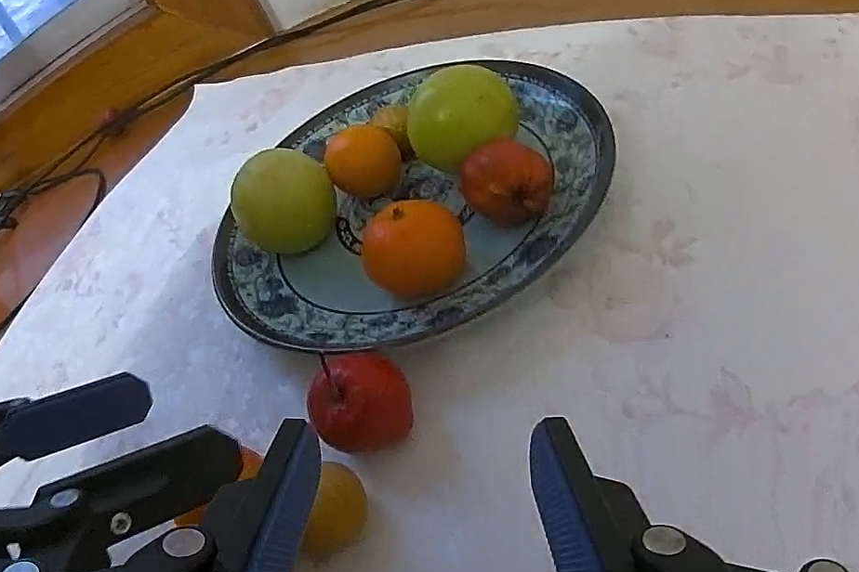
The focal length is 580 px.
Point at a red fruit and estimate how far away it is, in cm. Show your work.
Location: (362, 393)
Edges: (307, 410), (410, 395)
Apparent span = √((410 - 307)² + (410 - 395)²) = 104 px
True span ≈ 3.0 cm
Depth = focal length · true span / apparent span = 580 · 3.0 / 104 = 16.7 cm
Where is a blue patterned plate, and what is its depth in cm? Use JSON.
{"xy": [315, 301], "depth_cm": 21.8}
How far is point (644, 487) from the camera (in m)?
0.137
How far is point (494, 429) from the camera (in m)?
0.164
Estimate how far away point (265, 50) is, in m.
0.492
